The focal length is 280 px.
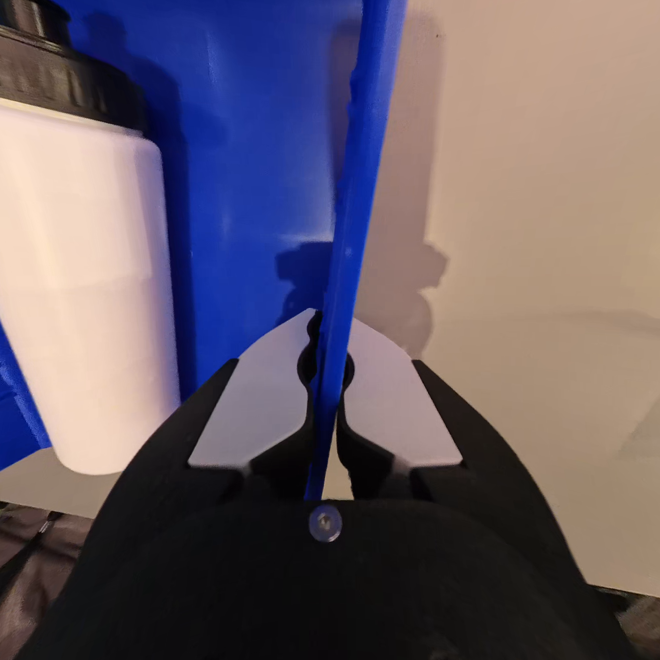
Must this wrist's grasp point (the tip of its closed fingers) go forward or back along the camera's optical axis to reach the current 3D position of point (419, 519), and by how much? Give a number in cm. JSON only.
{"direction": "back", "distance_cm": 9.5}

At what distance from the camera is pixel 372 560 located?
4.6 cm

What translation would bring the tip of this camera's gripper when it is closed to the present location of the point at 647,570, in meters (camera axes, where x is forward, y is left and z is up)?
(0.134, -0.322, -0.249)

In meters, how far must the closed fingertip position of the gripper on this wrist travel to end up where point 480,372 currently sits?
0.12

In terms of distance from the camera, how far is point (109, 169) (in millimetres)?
103

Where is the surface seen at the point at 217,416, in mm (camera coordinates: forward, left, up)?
(76, 31, -24)

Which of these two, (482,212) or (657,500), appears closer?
(482,212)

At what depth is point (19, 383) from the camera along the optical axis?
0.580 feet

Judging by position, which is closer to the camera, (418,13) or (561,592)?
(561,592)

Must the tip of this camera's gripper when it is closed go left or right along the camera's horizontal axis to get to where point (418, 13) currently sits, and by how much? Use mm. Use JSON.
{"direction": "right", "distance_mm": 38}

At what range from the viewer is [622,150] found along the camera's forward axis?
0.407ft

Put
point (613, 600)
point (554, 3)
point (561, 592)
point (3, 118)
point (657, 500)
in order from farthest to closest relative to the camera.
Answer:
point (613, 600), point (657, 500), point (554, 3), point (3, 118), point (561, 592)

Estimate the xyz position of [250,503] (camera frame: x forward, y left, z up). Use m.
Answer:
(0.055, 0.016, -0.034)

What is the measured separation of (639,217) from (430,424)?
15.9cm

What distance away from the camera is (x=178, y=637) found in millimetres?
38

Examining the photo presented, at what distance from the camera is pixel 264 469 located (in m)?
0.07

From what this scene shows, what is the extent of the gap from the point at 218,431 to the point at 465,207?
5.96 inches

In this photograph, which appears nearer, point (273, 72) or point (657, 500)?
point (273, 72)

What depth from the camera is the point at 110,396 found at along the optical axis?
142mm

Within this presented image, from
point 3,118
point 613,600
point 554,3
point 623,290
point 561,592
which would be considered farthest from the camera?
point 613,600

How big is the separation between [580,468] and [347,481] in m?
0.18

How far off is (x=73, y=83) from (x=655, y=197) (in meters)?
0.24

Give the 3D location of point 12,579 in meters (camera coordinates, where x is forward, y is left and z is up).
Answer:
(0.394, 0.452, -0.354)

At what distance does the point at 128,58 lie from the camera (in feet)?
0.40

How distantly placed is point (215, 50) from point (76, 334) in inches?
5.41

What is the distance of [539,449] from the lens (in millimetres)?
207

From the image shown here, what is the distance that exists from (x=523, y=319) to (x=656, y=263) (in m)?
0.06
